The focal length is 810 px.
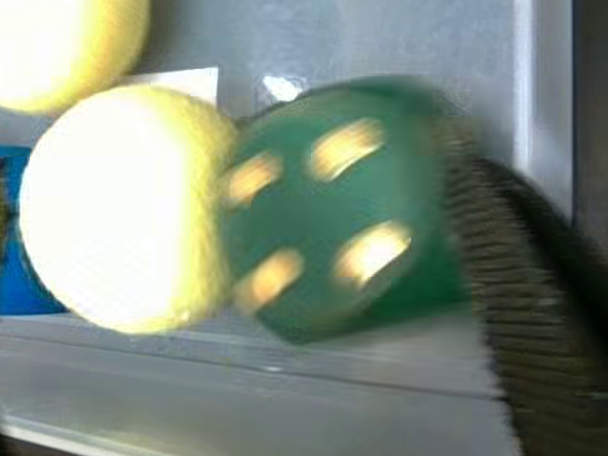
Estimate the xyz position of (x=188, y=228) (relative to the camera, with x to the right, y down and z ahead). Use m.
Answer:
(-0.027, 0.000, 0.185)

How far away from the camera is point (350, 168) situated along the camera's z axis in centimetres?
16.4

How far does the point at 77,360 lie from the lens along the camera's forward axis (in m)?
0.26

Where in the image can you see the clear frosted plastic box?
[532, 6]

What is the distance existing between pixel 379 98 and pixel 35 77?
0.318ft

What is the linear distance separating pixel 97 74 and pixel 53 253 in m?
0.05

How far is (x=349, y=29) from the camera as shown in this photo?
22.6cm

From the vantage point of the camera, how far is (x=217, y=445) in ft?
0.56

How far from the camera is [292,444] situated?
178 millimetres

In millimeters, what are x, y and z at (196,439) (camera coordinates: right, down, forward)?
(-24, 46, 175)

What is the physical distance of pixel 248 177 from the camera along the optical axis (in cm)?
17.5

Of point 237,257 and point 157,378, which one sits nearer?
point 237,257

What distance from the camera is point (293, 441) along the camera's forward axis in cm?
18.1

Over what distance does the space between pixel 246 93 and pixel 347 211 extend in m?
0.09

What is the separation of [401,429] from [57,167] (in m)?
0.10

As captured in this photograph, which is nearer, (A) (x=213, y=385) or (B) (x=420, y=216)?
(B) (x=420, y=216)

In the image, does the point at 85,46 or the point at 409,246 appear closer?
the point at 409,246

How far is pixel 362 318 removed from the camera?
164 mm
